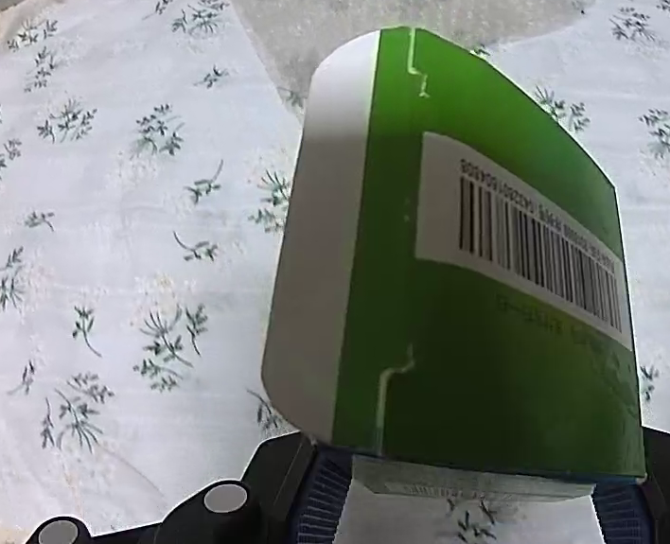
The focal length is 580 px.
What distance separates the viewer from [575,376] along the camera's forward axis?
7.4cm

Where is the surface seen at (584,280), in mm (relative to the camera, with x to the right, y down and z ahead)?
(37, 1, 81)

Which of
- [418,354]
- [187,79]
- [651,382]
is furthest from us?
[187,79]

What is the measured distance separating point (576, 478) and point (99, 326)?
0.266 meters

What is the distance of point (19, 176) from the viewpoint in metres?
0.341

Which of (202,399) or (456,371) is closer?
(456,371)

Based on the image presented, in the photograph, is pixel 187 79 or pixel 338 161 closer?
pixel 338 161

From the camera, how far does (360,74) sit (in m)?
0.076

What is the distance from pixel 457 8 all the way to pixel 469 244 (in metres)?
0.356

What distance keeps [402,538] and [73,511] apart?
0.511ft

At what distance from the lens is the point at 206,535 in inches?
2.94

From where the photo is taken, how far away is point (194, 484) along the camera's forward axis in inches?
9.67

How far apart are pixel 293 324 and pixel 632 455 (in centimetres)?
5.3

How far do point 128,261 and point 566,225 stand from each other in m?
0.264

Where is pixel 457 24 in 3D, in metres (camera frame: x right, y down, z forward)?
(0.078, -0.168, 0.363)

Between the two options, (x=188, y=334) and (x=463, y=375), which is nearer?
(x=463, y=375)

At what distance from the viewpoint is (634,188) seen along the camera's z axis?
292 millimetres

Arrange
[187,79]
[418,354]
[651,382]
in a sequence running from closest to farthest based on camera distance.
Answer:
[418,354], [651,382], [187,79]

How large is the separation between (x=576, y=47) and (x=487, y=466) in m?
0.362

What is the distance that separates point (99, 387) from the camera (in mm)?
271

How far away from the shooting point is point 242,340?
27.5cm

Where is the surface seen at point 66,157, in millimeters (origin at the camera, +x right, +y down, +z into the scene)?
(-176, -70, 342)

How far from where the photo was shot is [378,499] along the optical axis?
235mm
